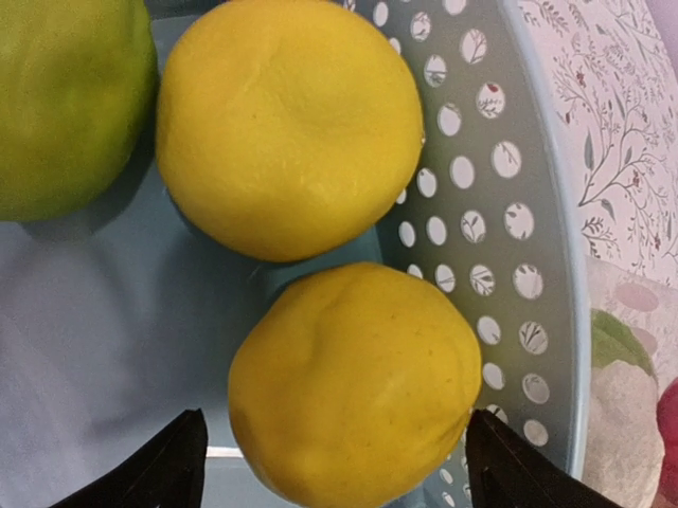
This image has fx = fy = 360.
Tell me if the yellow lemon located at (x=355, y=361) is nearer to the camera than 5 inches. Answer in JSON. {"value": true}
What distance separates the light-blue basket located at (x=498, y=212) from pixel (x=323, y=323) in inches? No need to be exact. Answer in JSON. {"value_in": 2}
Depth estimate for the light-blue basket located at (x=498, y=212), please. Give it in inches. No need to be exact. Answer in JSON. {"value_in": 3}
At what distance from the camera does pixel (x=194, y=95) appear in inches? No need to be exact. Answer in JSON. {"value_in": 3}
